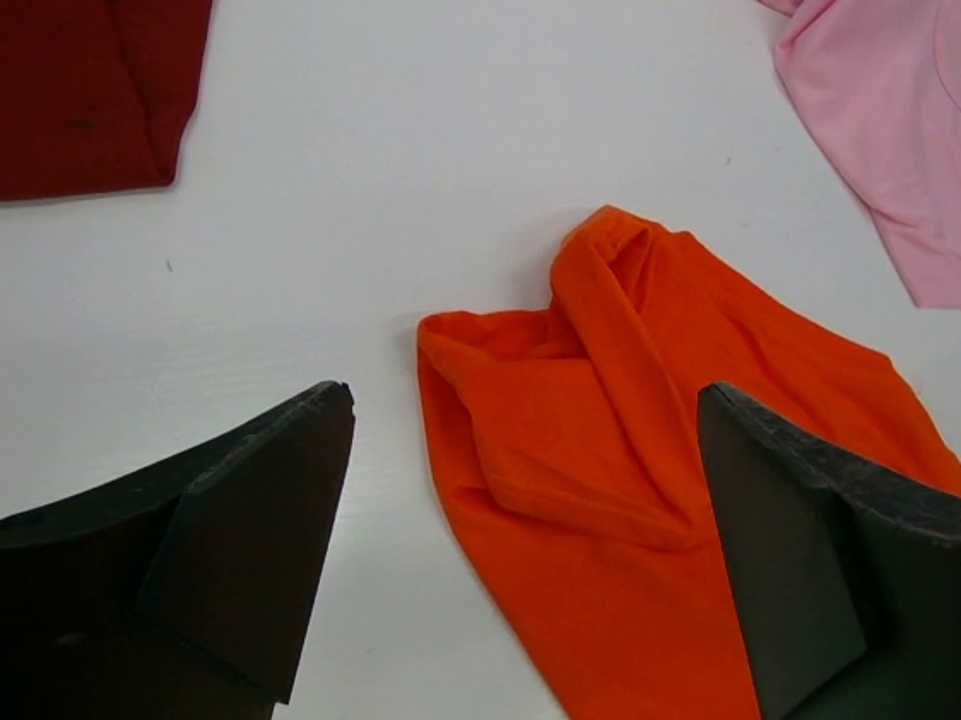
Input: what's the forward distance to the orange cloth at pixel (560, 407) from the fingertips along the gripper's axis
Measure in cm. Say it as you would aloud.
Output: eleven centimetres
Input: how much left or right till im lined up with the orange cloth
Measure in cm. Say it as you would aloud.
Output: one centimetre to the right
